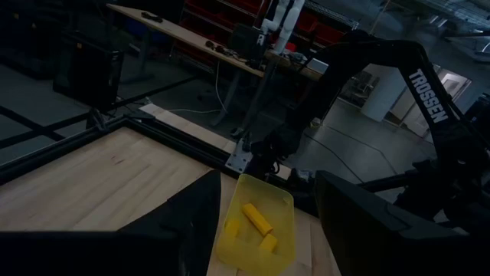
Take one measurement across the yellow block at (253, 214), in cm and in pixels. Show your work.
Physical size ≈ 7.8 cm
Edge pixels: (245, 204), (269, 233)
Size in pixels = sqrt((269 - 245)^2 + (233 - 204)^2) = 38 px
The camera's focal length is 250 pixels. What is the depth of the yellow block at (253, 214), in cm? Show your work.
Distance from the camera = focal length * physical size / size in pixels = 250 * 7.8 / 38 = 51.3 cm
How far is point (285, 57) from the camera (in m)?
2.347
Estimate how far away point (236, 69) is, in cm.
274.6
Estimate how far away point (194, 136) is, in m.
0.695
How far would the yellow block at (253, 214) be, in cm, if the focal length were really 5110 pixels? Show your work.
Distance from the camera = focal length * physical size / size in pixels = 5110 * 7.8 / 38 = 1048.9 cm
